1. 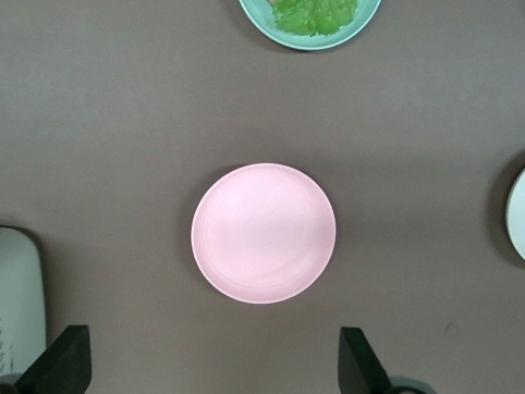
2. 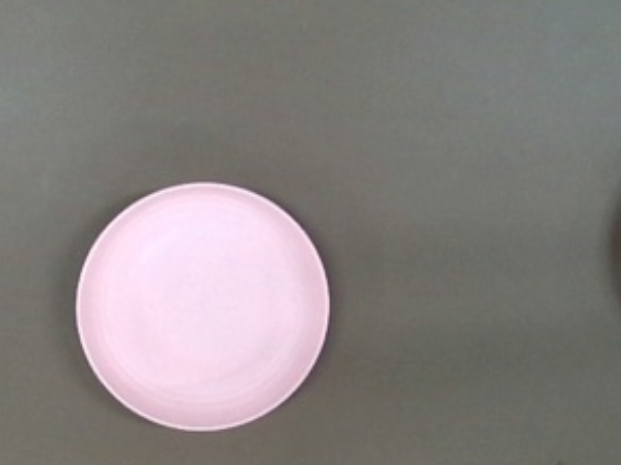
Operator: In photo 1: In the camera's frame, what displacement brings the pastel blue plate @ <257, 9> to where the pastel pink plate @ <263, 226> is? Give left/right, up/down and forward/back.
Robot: Right: 10 millimetres, down: 284 millimetres and forward: 54 millimetres
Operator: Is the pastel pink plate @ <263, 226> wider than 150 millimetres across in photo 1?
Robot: Yep
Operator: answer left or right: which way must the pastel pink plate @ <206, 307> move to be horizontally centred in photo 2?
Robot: Right
